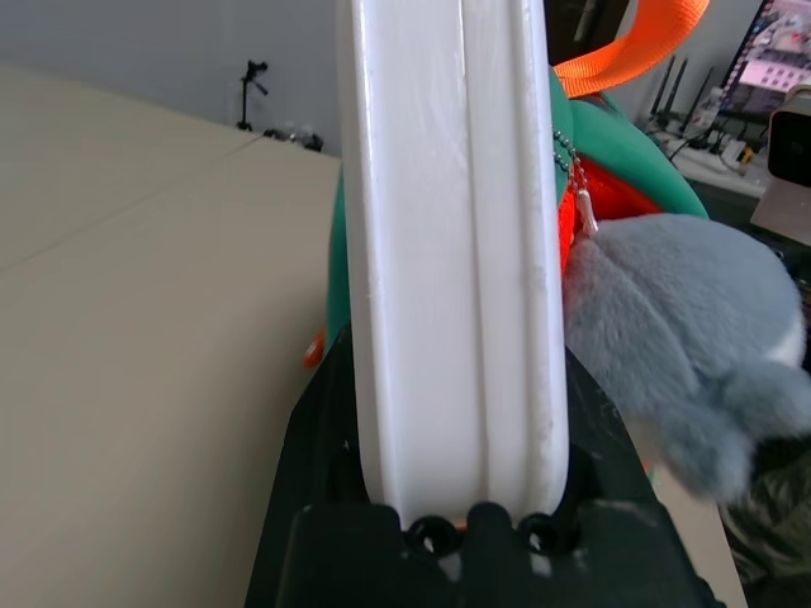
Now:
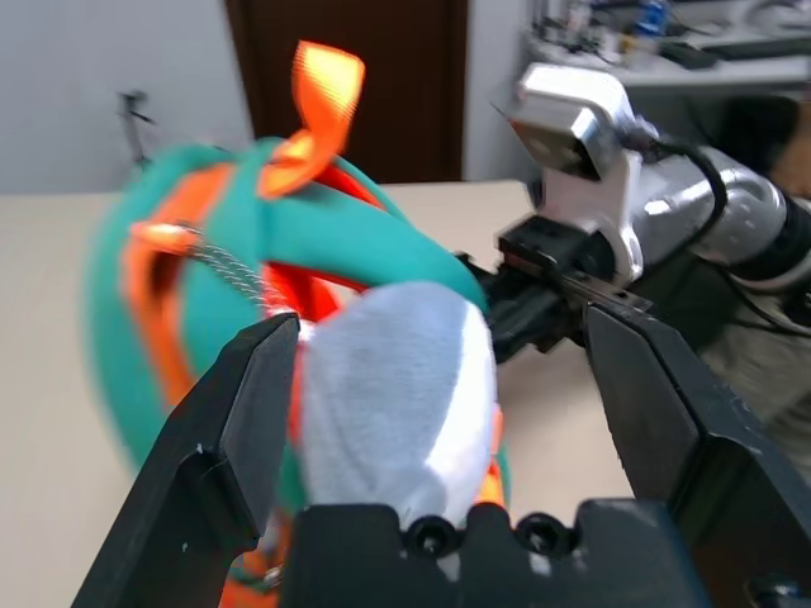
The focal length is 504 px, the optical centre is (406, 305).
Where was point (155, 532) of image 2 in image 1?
on the gripper
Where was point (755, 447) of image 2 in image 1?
on the gripper
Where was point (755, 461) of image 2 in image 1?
on the gripper
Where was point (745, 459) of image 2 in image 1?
on the gripper
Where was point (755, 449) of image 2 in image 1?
on the gripper
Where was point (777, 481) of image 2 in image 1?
on the gripper
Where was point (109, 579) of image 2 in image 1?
on the gripper
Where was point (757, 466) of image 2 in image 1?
on the gripper
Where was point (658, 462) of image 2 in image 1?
on the gripper
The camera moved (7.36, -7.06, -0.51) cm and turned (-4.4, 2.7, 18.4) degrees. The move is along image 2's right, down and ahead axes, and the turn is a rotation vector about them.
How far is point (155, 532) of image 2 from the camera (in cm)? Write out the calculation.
In image 1: it moves with the camera, so can't triangulate
Depth by eye ≈ 6.7 cm
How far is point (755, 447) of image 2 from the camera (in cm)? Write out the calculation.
In image 1: it moves with the camera, so can't triangulate
Depth by eye ≈ 7.2 cm
